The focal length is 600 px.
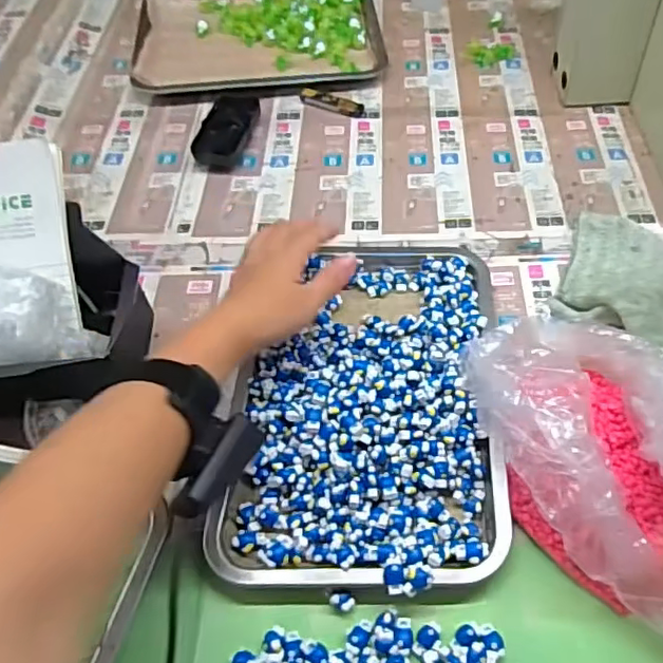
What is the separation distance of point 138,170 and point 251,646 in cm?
52.9

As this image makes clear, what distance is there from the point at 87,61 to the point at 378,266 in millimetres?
549

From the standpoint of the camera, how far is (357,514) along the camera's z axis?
0.422 meters

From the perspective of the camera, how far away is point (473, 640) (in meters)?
0.367

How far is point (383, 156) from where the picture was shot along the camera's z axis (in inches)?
27.35

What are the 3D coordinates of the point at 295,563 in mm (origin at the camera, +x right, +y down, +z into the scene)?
(-20, 158, 416)

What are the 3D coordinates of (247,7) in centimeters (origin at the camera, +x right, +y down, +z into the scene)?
(-10.2, -44.3, 87.3)

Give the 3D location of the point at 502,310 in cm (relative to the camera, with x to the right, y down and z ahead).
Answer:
(16.2, -2.0, 53.8)

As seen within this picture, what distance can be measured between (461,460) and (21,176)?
411 mm

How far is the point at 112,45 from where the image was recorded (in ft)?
2.956

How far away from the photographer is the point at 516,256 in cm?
57.7

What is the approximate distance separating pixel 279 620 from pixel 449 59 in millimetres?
705

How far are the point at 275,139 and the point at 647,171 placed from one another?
427 mm

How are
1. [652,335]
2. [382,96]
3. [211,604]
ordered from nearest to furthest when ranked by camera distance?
[211,604] → [652,335] → [382,96]

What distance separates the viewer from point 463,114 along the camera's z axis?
726 mm

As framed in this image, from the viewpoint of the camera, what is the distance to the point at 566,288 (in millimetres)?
537

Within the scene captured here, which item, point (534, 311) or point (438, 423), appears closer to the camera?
point (438, 423)

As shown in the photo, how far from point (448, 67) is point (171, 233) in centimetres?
42.2

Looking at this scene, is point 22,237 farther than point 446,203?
No

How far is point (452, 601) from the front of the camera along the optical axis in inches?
15.34

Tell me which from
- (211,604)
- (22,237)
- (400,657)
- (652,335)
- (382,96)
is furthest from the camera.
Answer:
(382,96)

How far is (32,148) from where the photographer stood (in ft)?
1.724

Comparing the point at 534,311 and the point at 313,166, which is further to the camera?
the point at 313,166
